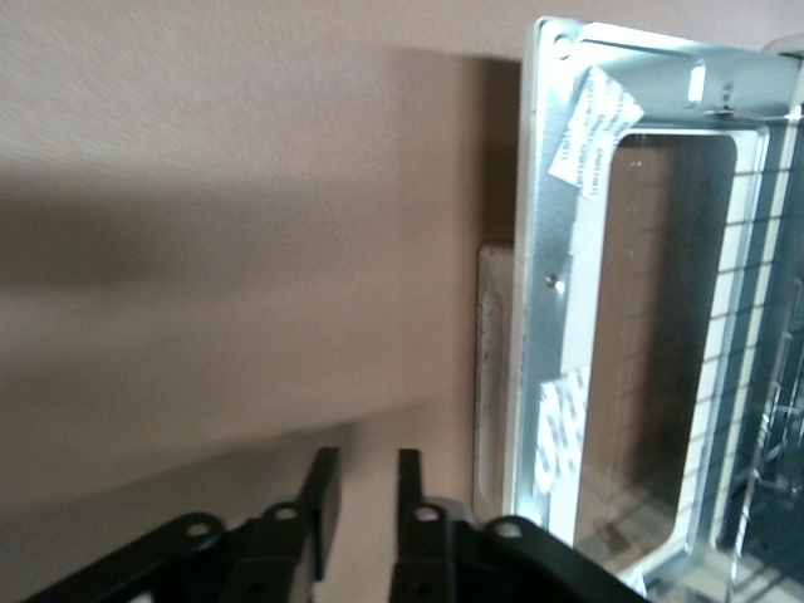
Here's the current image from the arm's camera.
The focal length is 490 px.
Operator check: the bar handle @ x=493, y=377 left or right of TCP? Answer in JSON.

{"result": "right"}

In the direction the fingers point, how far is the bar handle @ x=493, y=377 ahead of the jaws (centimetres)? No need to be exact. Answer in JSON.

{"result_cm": 5}

